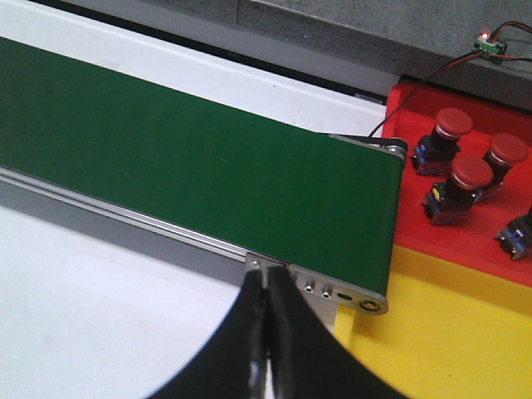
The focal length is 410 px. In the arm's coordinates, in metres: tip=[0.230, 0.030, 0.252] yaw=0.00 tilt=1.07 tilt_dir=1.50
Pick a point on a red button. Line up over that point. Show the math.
Red button: pixel (451, 120)
Spot straight below the gripper: below the picture
Offset right in the picture ≈ 0.210 m
Offset up in the picture ≈ 0.281 m
Picture right, in the arm's axes = (cos(yaw), sin(yaw)) = (cos(0.00), sin(0.00)) = (1.000, 0.000)
Picture up, in the arm's axes = (-sin(yaw), cos(yaw)) = (0.000, 1.000)
Move = offset right × picture right + offset up × picture up = 0.210 × (1.000, 0.000) + 0.281 × (0.000, 1.000) = (0.210, 0.281) m
New position = tip + move = (0.230, 0.030) + (0.210, 0.281) = (0.440, 0.311) m
Length of the move = √(0.210² + 0.281²) = 0.351 m
Lined up to begin with (within 0.02 m)? 0.351 ≥ 0.02, so no
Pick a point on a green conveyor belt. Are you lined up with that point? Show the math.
Green conveyor belt: pixel (288, 193)
Spot straight below the gripper: below the picture
Offset right in the picture ≈ 0.037 m
Offset up in the picture ≈ 0.178 m
Picture right, in the arm's axes = (cos(yaw), sin(yaw)) = (cos(0.00), sin(0.00)) = (1.000, 0.000)
Picture up, in the arm's axes = (-sin(yaw), cos(yaw)) = (0.000, 1.000)
Move = offset right × picture right + offset up × picture up = 0.037 × (1.000, 0.000) + 0.178 × (0.000, 1.000) = (0.037, 0.178) m
New position = tip + move = (0.230, 0.030) + (0.037, 0.178) = (0.267, 0.208) m
Length of the move = √(0.037² + 0.178²) = 0.182 m
Lined up (within 0.02 m)? 0.182 ≥ 0.02, so no
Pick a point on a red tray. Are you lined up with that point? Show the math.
Red tray: pixel (468, 244)
Spot straight below the gripper: below the picture
Offset right in the picture ≈ 0.234 m
Offset up in the picture ≈ 0.181 m
Picture right, in the arm's axes = (cos(yaw), sin(yaw)) = (cos(0.00), sin(0.00)) = (1.000, 0.000)
Picture up, in the arm's axes = (-sin(yaw), cos(yaw)) = (0.000, 1.000)
Move = offset right × picture right + offset up × picture up = 0.234 × (1.000, 0.000) + 0.181 × (0.000, 1.000) = (0.234, 0.181) m
New position = tip + move = (0.230, 0.030) + (0.234, 0.181) = (0.464, 0.211) m
Length of the move = √(0.234² + 0.181²) = 0.296 m
Lined up (within 0.02 m)? 0.296 ≥ 0.02, so no
